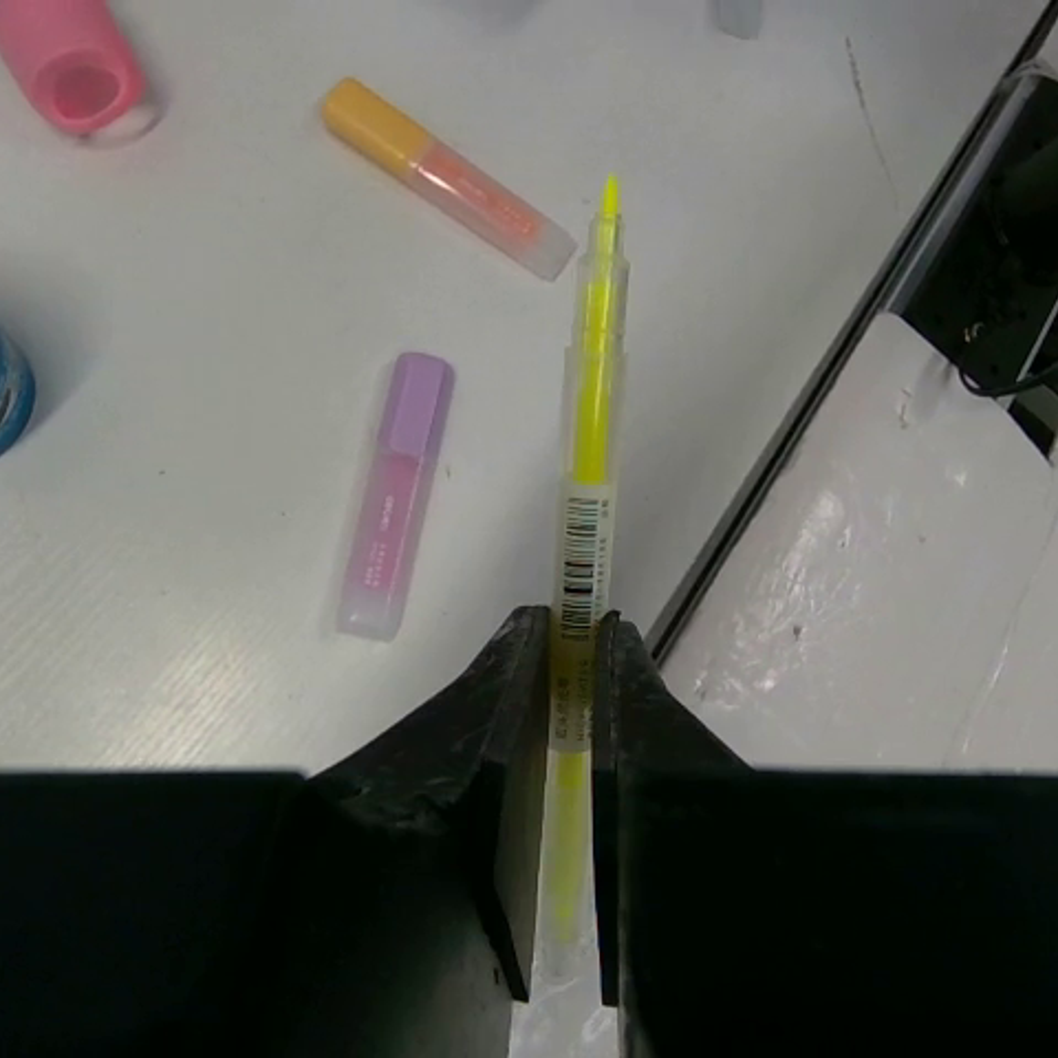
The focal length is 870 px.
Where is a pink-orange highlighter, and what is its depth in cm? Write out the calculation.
Position in the image: (360, 115)
Edge pixels: (330, 95), (564, 264)
Size in pixels = √((564 − 330)² + (264 − 95)²) = 289 px
Real size ≈ 11.7 cm
Depth = focal length × real size ÷ size in pixels = 870 × 11.7 ÷ 289 = 35.2 cm
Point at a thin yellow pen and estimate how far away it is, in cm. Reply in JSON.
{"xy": [596, 353], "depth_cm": 13.2}
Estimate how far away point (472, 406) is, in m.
0.37
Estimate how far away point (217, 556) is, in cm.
32.7
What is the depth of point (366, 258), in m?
0.36
